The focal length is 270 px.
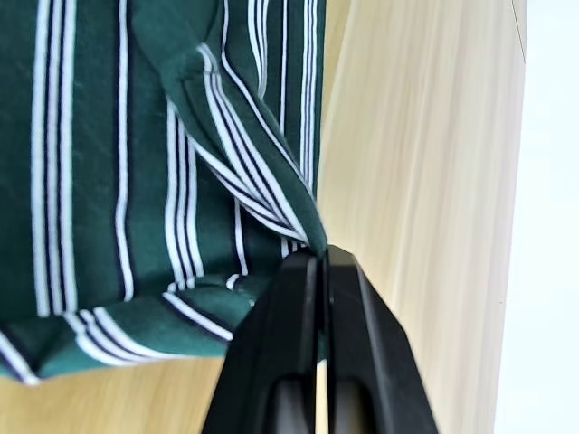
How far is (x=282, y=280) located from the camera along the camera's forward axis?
7.2 cm

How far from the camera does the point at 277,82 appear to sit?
15.9 cm

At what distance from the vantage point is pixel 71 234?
9.9cm

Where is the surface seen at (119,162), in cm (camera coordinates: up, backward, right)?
(2.7, -10.8, -6.8)

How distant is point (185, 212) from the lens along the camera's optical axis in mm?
120

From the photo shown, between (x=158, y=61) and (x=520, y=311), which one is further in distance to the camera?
(x=520, y=311)

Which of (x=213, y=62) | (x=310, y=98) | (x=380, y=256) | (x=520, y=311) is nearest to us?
(x=213, y=62)

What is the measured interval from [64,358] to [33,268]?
3.3 centimetres

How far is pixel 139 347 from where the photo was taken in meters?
0.11

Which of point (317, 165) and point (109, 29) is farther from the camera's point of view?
point (317, 165)

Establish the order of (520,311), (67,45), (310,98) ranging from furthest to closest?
(520,311), (310,98), (67,45)

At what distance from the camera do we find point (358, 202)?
0.23 meters

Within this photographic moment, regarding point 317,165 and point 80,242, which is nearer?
point 80,242

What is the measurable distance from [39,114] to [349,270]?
4.56 inches

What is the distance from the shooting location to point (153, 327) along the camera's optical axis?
0.360ft

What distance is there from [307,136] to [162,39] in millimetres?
93

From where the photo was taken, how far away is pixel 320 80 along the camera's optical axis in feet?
0.62

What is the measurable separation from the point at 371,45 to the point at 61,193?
0.825 feet

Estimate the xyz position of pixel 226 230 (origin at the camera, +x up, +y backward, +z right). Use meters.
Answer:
(0.001, -0.123, -0.031)

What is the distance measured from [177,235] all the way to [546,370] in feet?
2.20

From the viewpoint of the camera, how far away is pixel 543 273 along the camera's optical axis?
519 millimetres

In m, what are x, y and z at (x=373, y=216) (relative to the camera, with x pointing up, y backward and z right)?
(0.014, -0.248, 0.071)

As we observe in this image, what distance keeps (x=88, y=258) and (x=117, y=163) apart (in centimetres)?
3.8
